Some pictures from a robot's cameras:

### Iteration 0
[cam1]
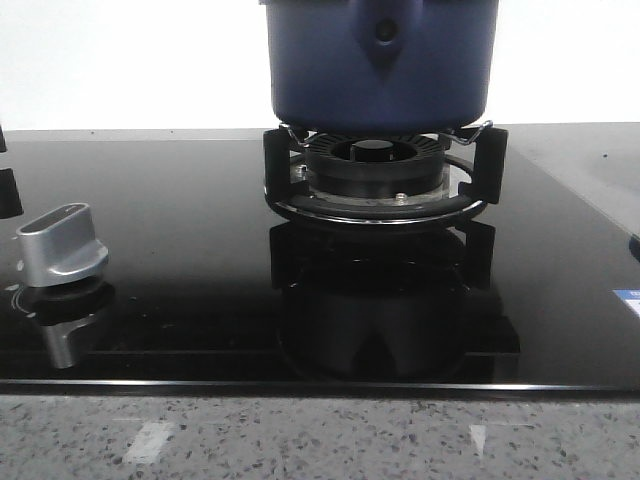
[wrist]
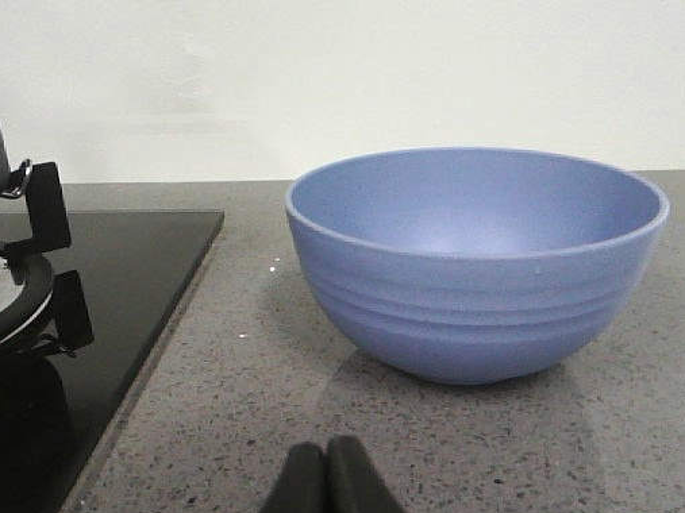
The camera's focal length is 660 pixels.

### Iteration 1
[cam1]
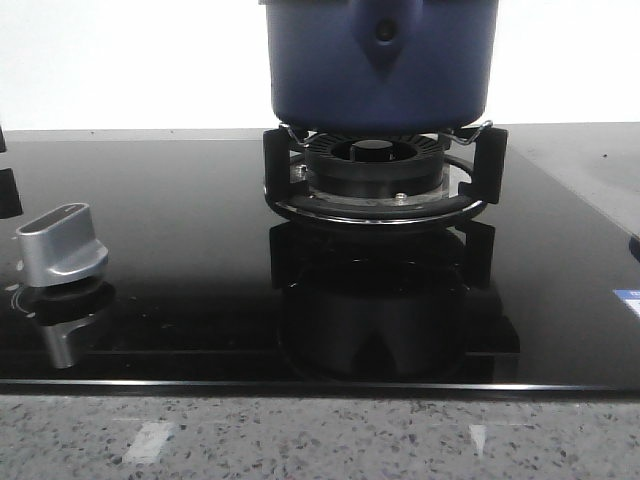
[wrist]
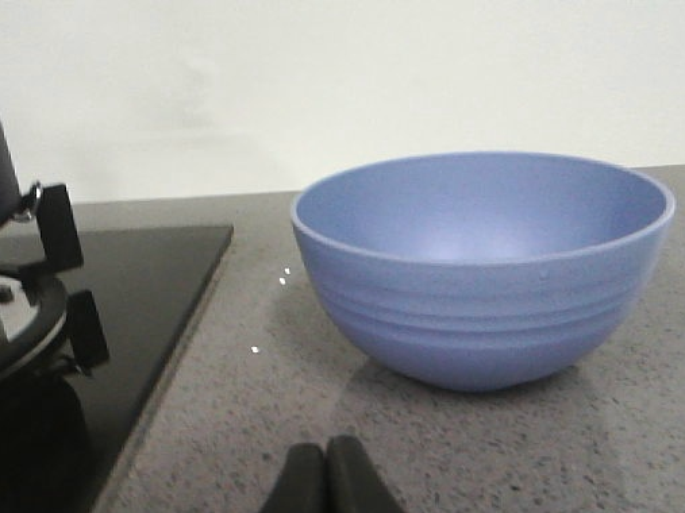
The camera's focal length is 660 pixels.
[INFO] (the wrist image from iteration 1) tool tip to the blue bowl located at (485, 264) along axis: 3.8 in
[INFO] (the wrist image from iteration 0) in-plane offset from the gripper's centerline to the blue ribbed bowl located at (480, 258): right: 1.9 in, up: 0.5 in
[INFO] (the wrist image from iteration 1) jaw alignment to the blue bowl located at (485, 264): right: 2.0 in, up: 0.5 in
